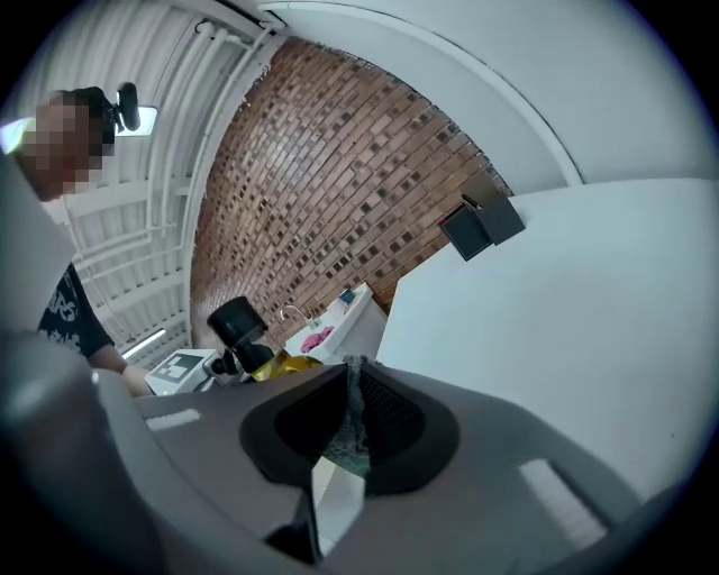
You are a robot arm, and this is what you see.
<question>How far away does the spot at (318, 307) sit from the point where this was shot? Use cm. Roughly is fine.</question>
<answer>112</answer>
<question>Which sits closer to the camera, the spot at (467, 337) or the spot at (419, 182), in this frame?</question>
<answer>spot at (467, 337)</answer>
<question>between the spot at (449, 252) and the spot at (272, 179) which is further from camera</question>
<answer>spot at (272, 179)</answer>
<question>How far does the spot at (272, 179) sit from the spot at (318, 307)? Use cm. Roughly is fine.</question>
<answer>88</answer>
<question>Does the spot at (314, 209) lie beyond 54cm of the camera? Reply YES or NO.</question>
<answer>YES</answer>
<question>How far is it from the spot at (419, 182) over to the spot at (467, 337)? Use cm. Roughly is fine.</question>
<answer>69</answer>
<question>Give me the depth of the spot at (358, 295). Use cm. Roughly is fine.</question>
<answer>87</answer>
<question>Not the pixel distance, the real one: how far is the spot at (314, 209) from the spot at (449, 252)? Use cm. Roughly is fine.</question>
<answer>71</answer>
